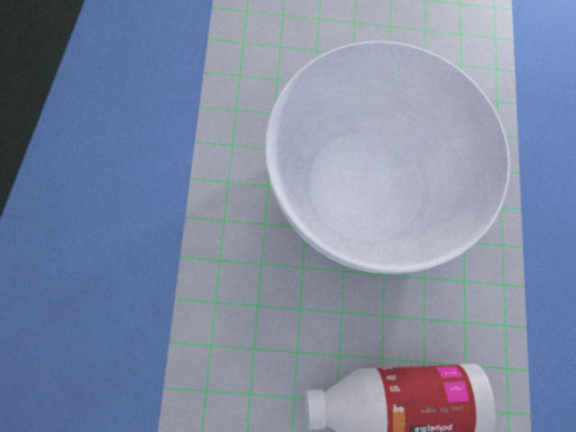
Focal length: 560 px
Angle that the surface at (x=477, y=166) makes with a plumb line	23 degrees
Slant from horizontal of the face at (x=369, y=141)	0 degrees
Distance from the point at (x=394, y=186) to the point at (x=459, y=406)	0.205 meters
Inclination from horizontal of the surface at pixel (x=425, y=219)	47 degrees
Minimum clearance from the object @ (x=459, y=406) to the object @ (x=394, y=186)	0.078 meters
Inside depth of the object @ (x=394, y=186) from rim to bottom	0.089 meters
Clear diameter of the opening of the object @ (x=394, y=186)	0.194 meters
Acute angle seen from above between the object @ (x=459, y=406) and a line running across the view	2 degrees
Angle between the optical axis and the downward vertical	16 degrees
